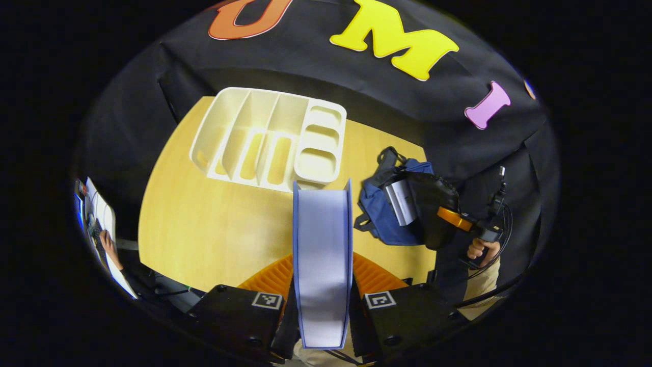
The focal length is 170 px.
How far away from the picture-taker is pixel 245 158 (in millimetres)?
438

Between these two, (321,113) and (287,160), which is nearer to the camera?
(321,113)

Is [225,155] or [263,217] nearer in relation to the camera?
[225,155]

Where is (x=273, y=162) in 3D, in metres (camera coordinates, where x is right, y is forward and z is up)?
(-0.156, 0.467, 0.081)

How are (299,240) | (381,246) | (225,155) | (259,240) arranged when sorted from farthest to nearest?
(381,246), (259,240), (225,155), (299,240)

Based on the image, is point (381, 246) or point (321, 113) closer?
point (321, 113)

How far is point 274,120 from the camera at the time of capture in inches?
16.64

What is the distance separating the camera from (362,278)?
0.090m

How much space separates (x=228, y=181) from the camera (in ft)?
1.345

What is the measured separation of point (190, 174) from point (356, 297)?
1.781 feet

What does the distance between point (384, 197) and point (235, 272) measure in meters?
0.546

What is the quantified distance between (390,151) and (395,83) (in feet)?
1.071

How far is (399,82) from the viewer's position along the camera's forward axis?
0.394m

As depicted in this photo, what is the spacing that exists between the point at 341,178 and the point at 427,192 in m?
0.288

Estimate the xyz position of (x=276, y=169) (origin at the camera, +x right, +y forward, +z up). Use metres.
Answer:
(-0.144, 0.464, 0.056)

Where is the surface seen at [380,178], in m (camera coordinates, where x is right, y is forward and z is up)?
(0.195, 0.547, 0.031)

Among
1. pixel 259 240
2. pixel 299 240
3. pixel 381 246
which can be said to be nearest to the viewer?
pixel 299 240

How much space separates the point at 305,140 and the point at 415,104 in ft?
1.493

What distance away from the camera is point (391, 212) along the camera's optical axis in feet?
1.717

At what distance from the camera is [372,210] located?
50.7cm

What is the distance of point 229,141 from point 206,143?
83 mm

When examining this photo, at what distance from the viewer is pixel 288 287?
0.079 m

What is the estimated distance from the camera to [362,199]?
0.525 metres
